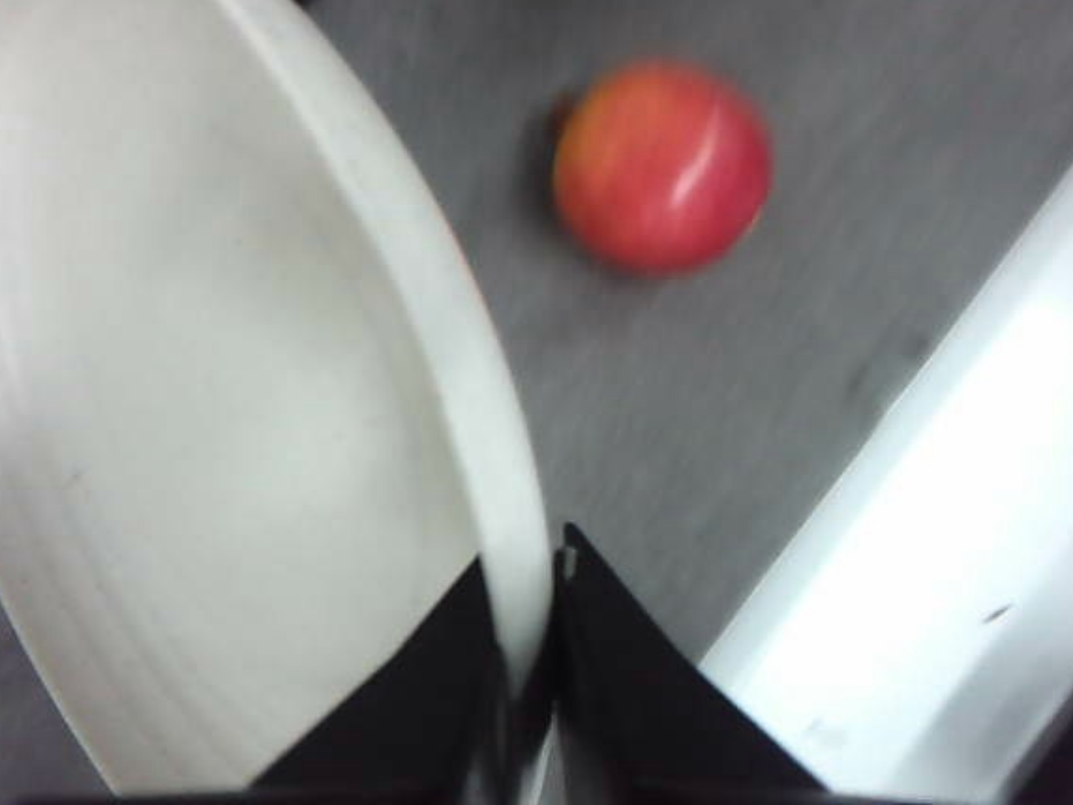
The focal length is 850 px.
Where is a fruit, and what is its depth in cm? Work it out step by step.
Location: (664, 149)
Endpoints: (554, 167), (770, 167)
Size in pixels = 770 - 554 = 216 px
Actual size ≈ 7.8 cm
Distance = focal length · actual size / size in pixels = 850 · 7.8 / 216 = 30.7 cm
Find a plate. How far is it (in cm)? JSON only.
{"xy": [214, 381], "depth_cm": 16.5}
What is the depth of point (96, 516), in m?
0.212
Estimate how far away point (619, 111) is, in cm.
30.1
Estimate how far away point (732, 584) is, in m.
0.350
